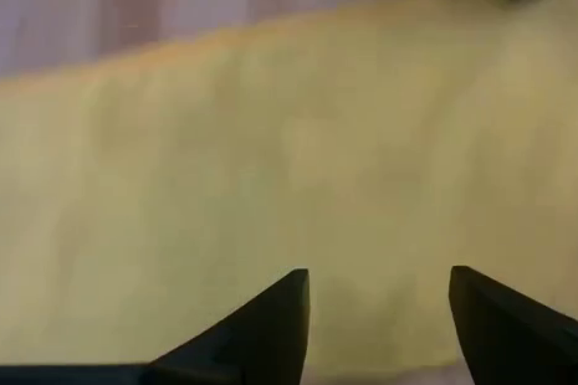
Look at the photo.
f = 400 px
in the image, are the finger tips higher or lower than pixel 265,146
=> The finger tips are lower in the image.
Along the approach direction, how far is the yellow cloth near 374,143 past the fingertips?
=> Around 53 millimetres to go.
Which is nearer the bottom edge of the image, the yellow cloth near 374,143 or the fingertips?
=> The fingertips are nearer the bottom of the image than the yellow cloth near 374,143.
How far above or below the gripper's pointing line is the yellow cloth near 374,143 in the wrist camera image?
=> Roughly 29 millimetres up.
